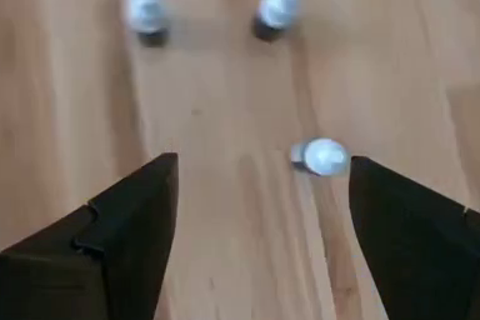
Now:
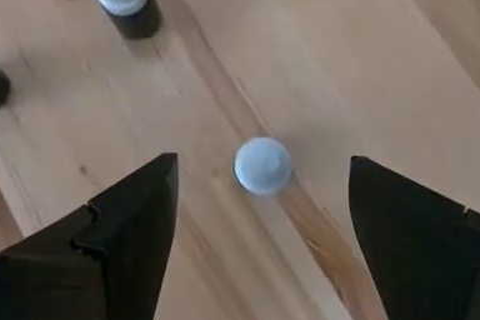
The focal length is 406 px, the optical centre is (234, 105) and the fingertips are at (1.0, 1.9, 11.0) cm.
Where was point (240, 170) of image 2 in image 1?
[311, 155]
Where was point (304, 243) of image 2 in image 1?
[320, 230]
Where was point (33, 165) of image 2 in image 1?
[164, 96]
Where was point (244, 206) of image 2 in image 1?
[289, 178]
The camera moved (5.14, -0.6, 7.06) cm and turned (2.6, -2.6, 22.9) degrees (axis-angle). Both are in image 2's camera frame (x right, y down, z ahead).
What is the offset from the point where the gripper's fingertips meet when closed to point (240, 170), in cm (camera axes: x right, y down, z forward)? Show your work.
In image 1: (311, 155)
Lens distortion: small
Corrected for the turn = (311, 155) rotated by (-2.6, 2.6, -22.9) degrees = (348, 136)
Disparity in x = 348 − 240 = 108 px
Pixels from centre = 348 − 234 = 114 px
Depth = (focal length × move right − pixels from centre × move ahead) ÷ disparity = (406 × 5.14 − 114 × 7.06) ÷ 108 = (2086.84 − 804.84) ÷ 108 = 1282 ÷ 108 = 11.9 cm
Right of the camera = (x − centre x) × depth ÷ focal length = (240 − 234) × 11.9 ÷ 406 = 0.2 cm
Down from the camera = (y − centre y) × depth ÷ focal length = (170 − 105) × 11.9 ÷ 406 = 1.9 cm
Offset = (right, down, depth) − fingertips = (0.2, 1.9, 11.9) − (1.0, 1.9, 11.0) = (-0.8, 0.0, 0.9) cm
Is that point where the fingertips would close? maybe
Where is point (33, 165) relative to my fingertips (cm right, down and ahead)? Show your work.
In image 1: (164, 96)
Lens distortion: small
Corrected for the turn = (164, 96) rotated by (-2.6, 2.6, -22.9) degrees = (188, 138)
Disparity in x = 188 − 33 = 155 px
Pixels from centre = 188 − 234 = -46 px
Depth = (focal length × move right − pixels from centre × move ahead) ÷ disparity = (406 × 5.14 − (-46) × 7.06) ÷ 155 = (2086.84 − (-324.76)) ÷ 155 = 2411.6 ÷ 155 = 15.6 cm
Right of the camera = (x − centre x) × depth ÷ focal length = (33 − 234) × 15.6 ÷ 406 = -7.7 cm
Down from the camera = (y − centre y) × depth ÷ focal length = (165 − 105) × 15.6 ÷ 406 = 2.3 cm
Offset = (right, down, depth) − fingertips = (-7.7, 2.3, 15.6) − (1.0, 1.9, 11.0) = (-8.7, 0.4, 4.6) cm
Is that point where the fingertips would close? no
